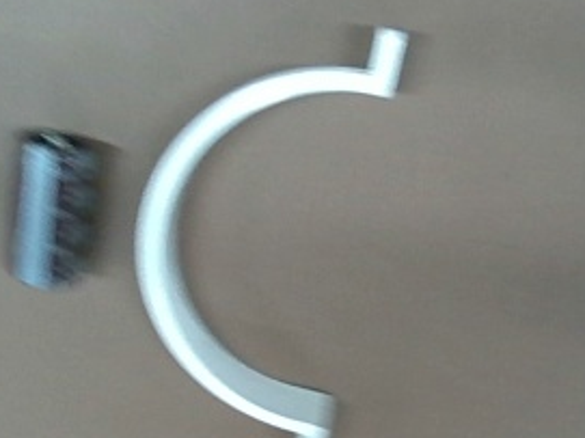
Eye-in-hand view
Q1. i need the depth for the white curved bracket located at (160,231)
A1. 35.5 centimetres

Q2. i need the depth for the capacitor located at (59,210)
A2. 34.3 centimetres

Q3. Looking at the picture, what's the actual width of the capacitor located at (59,210)?
A3. 3.8 centimetres

Q4. How long is the capacitor located at (59,210) at its longest point?
A4. 6.5 centimetres

Q5. need distance the capacitor located at (59,210) to the white curved bracket located at (160,231)
A5. 4.1 centimetres

